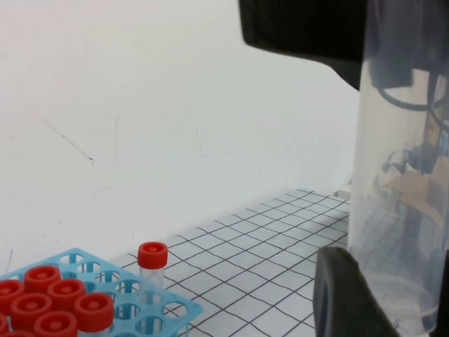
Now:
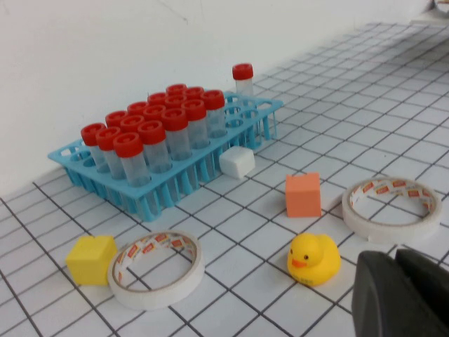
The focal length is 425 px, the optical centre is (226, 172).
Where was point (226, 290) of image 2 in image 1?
out of view
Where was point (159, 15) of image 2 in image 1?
[55, 152]
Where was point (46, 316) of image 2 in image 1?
out of view
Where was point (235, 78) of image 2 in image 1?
[140, 265]
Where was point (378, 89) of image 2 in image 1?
hidden
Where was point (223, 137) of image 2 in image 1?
out of view
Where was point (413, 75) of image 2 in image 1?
hidden
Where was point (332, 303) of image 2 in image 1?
out of view
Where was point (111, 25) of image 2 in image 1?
out of view
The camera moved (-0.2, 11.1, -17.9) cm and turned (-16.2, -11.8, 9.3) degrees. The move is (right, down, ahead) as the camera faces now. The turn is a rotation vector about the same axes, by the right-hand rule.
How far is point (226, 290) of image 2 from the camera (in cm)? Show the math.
In image 1: out of view, so can't triangulate
Estimated depth ≈ 40.2 cm
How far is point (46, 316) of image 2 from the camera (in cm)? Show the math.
In image 1: out of view, so can't triangulate
Estimated depth ≈ 40.2 cm
